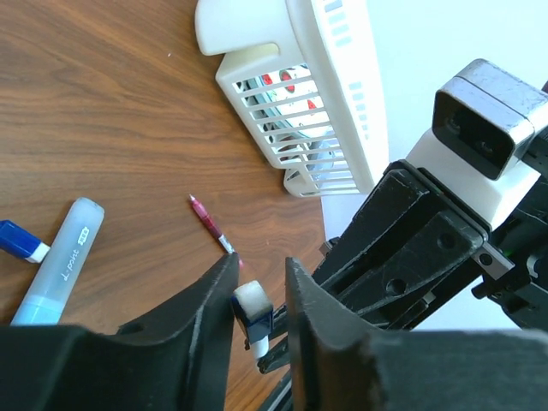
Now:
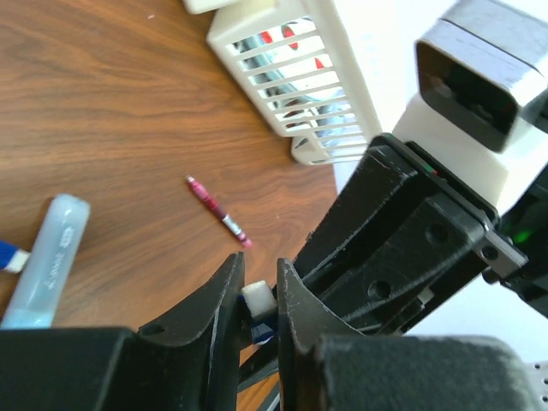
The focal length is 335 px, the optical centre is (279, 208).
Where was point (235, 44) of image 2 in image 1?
[239, 83]
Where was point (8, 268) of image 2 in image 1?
[30, 258]
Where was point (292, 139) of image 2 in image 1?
[285, 171]
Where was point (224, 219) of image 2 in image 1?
[220, 238]
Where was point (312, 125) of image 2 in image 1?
[303, 159]
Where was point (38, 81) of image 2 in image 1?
[73, 100]
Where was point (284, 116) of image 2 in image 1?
[279, 149]
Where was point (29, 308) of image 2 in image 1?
[45, 296]
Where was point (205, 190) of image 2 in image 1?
[205, 209]
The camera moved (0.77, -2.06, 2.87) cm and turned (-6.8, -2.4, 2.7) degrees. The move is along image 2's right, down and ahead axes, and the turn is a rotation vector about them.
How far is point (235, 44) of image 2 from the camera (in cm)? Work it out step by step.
Same point in image 1: (239, 83)
Lens distortion: small
Corrected for the turn = (239, 83) rotated by (6.8, 2.4, -2.7) degrees = (244, 38)
Parallax in x = 244 - 235 = 9 px, too small to triangulate
Depth ~ 36.1 cm
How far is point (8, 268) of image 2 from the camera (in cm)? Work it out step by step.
Same point in image 1: (30, 258)
Lens distortion: small
Corrected for the turn = (30, 258) rotated by (6.8, 2.4, -2.7) degrees = (56, 228)
Parallax in x = 56 - 8 = 48 px
Pixels from centre = 56 - 279 = -223 px
Depth = (focal length * move right - pixels from centre * move ahead) / parallax = (335 * 0.77 - (-223) * 2.87) / 48 = (257.95 - (-640.01)) / 48 = 897.96 / 48 = 18.7 cm
